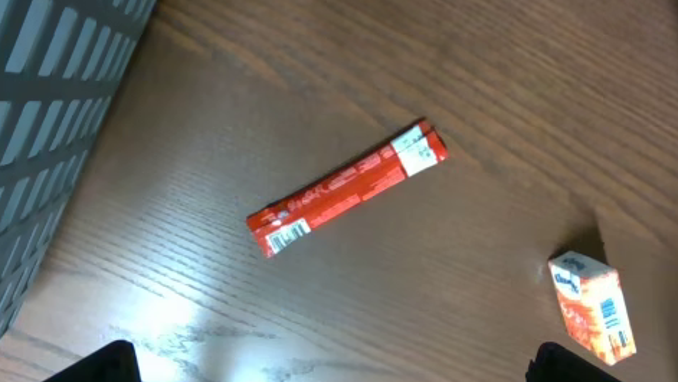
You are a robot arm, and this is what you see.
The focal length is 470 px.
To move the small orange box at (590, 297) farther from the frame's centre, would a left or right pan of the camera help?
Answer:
left
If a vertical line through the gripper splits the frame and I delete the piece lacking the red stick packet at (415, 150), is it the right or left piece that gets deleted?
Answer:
left
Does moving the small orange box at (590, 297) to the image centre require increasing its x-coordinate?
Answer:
no
